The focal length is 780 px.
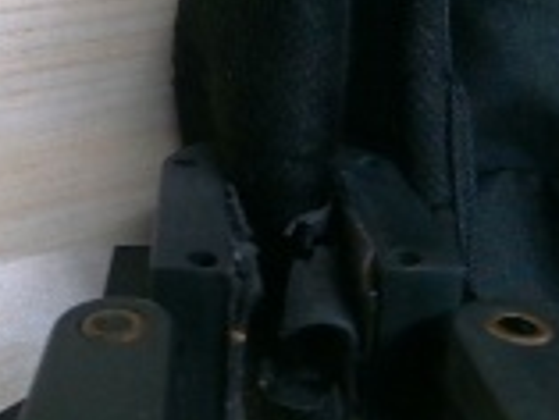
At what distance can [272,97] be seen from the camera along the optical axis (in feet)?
0.316

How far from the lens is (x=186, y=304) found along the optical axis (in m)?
0.080

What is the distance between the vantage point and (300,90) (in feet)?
0.316

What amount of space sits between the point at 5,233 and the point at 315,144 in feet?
0.178

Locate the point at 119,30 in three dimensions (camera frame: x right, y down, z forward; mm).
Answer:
(-27, -30, 126)

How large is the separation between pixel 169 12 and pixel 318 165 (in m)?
0.049

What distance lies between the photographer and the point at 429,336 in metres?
0.081

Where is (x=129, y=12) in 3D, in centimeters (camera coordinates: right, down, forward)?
(-2.5, -3.3, 12.7)

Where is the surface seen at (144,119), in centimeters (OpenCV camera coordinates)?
(-2.3, -1.5, 13.0)

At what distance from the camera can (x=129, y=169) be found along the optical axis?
0.428 ft

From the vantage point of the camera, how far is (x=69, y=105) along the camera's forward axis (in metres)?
0.123

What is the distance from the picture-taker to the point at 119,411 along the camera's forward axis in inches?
2.45

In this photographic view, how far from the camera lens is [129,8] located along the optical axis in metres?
0.127

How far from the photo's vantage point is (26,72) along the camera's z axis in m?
0.119
